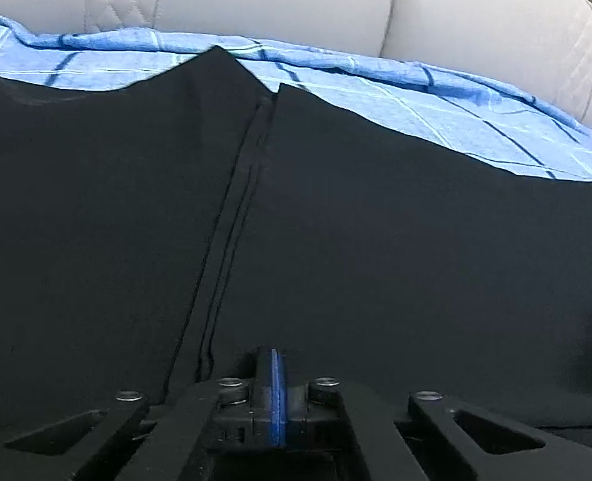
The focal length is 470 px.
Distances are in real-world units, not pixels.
> Distance of the spot at pixel column 235, row 391 relative to the spot at pixel column 277, row 60?
approximately 17.4 inches
> Which lies at the greater depth: the spot at pixel column 288, row 45 or the spot at pixel column 172, row 270?
the spot at pixel column 288, row 45
> i need the depth for the spot at pixel column 105, row 82
approximately 12.6 inches
> i need the depth for the spot at pixel column 277, row 60
approximately 19.0 inches
> Quick one: depth of the spot at pixel column 500, row 2?
approximately 22.1 inches
